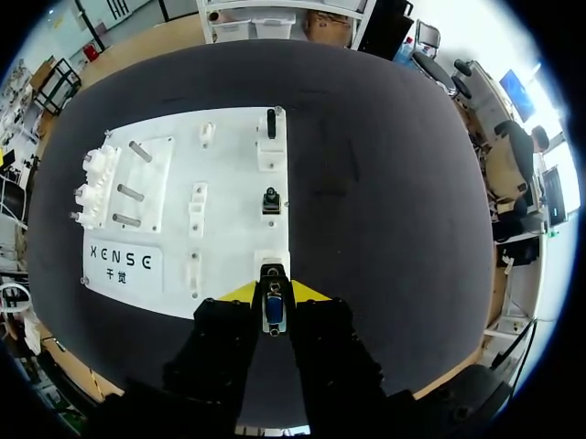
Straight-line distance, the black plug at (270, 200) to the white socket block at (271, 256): 5.6 centimetres.
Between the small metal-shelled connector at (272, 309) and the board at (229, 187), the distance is 13.7 centimetres.
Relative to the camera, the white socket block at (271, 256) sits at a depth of 18.7 centimetres.
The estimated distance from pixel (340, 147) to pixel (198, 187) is 17.4 centimetres.
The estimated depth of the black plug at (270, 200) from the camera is 17.2 centimetres.
